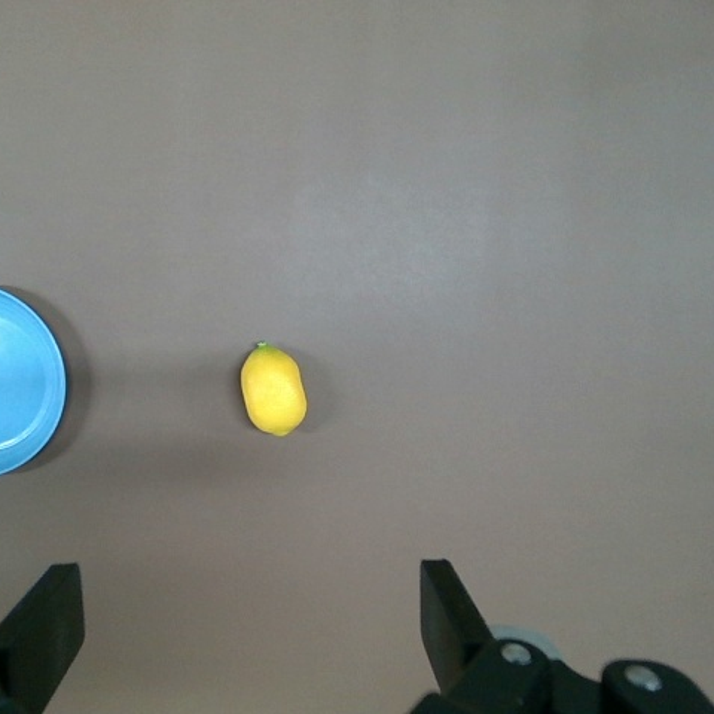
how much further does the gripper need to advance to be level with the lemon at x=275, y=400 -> Estimated 38.0 centimeters.
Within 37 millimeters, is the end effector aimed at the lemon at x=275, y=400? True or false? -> true
